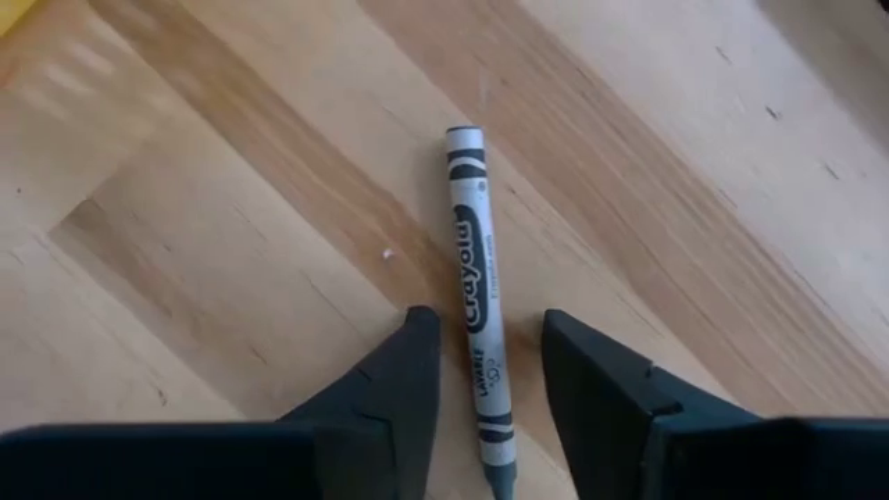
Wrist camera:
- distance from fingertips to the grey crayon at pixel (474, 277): 17 millimeters
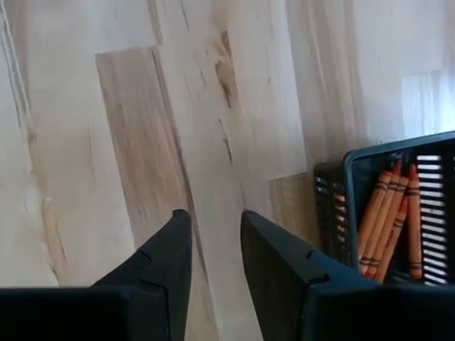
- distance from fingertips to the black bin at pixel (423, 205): 212 millimeters
